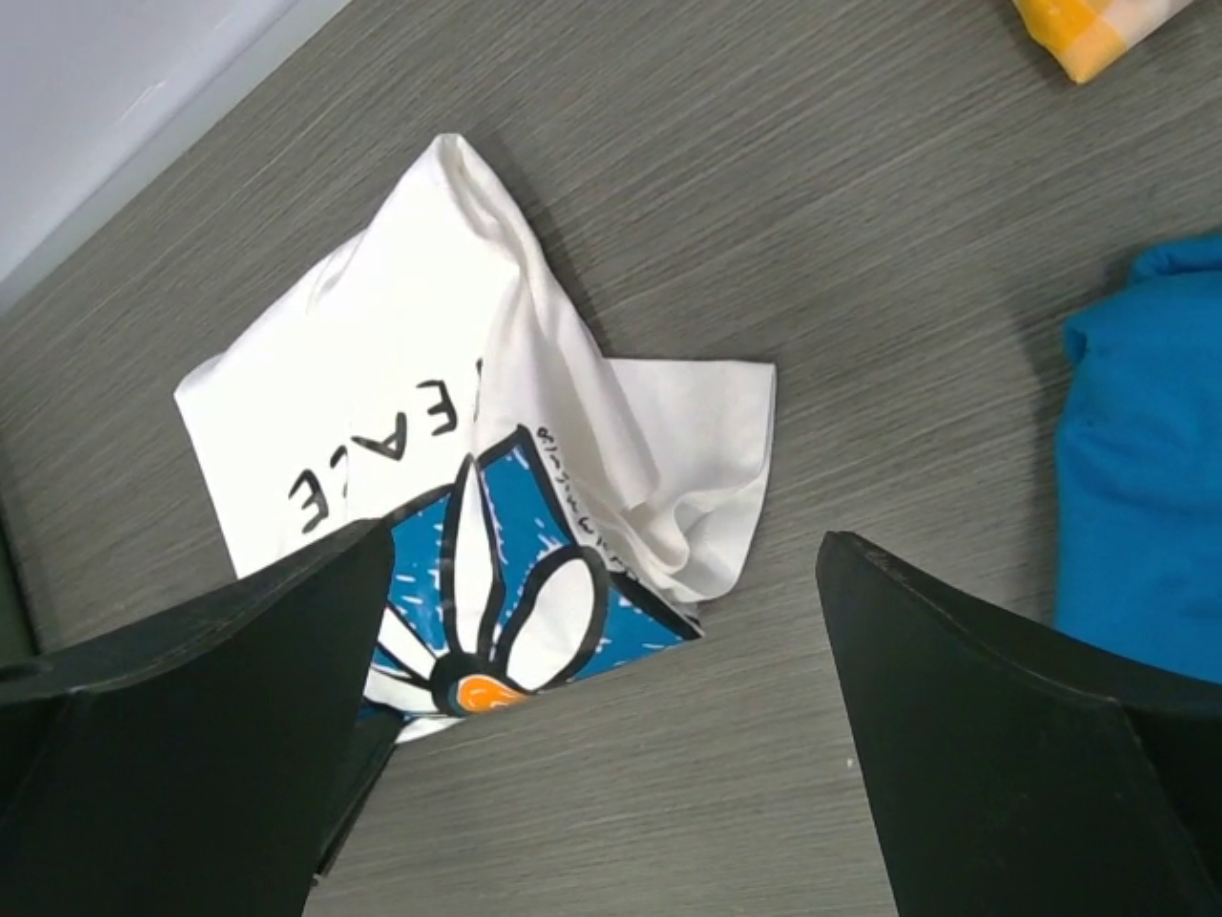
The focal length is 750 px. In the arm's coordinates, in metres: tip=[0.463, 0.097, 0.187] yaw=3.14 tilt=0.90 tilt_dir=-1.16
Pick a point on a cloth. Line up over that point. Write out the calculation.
Cloth: at (575, 491)
Spot straight below the gripper: (797, 478)
Offset right in the image ≈ -0.073 m
Offset up in the image ≈ -0.005 m
Image right, in the arm's axes = (cos(yaw), sin(yaw)) = (cos(3.14), sin(3.14)) = (-1.000, 0.002)
Image up, in the arm's axes = (-sin(yaw), cos(yaw)) = (-0.002, -1.000)
Move = offset right × image right + offset up × image up = -0.073 × (-1.000, 0.002) + (-0.005) × (-0.002, -1.000) = (0.073, 0.005) m
Target = tip + move = (0.463, 0.097) + (0.073, 0.005) = (0.536, 0.102) m
Length of the move = √(0.073² + 0.005²) = 0.073 m
Lined up before the move (within 0.02 m)? 0.073 ≥ 0.02, so no
